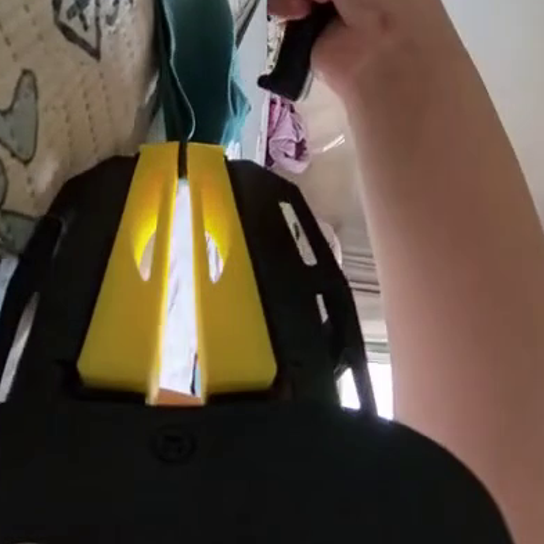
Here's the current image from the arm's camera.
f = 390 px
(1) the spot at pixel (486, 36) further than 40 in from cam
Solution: Yes
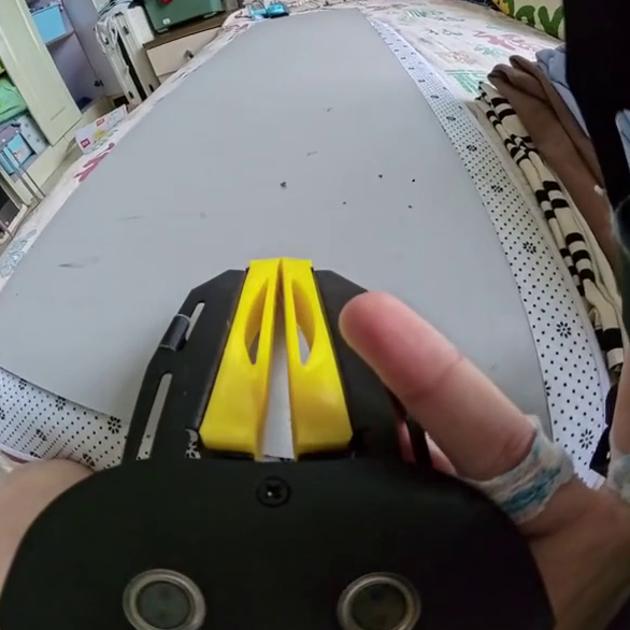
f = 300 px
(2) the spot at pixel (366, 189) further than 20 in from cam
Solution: No
